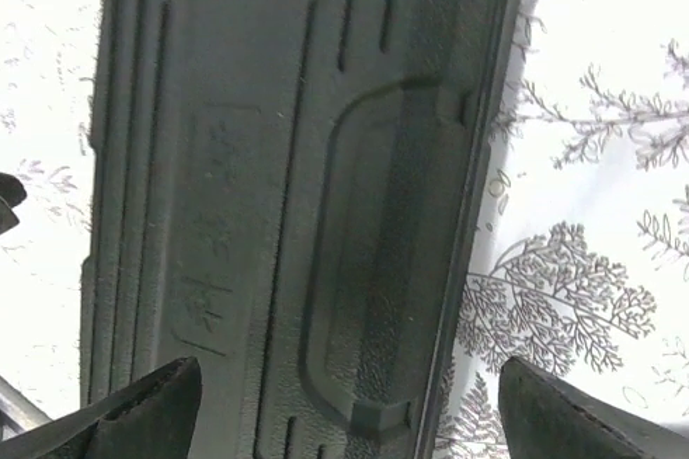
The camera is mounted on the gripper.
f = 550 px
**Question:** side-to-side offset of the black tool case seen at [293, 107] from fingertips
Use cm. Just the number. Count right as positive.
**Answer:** -1.6

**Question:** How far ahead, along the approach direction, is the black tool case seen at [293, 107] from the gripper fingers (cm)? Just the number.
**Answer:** 6.1

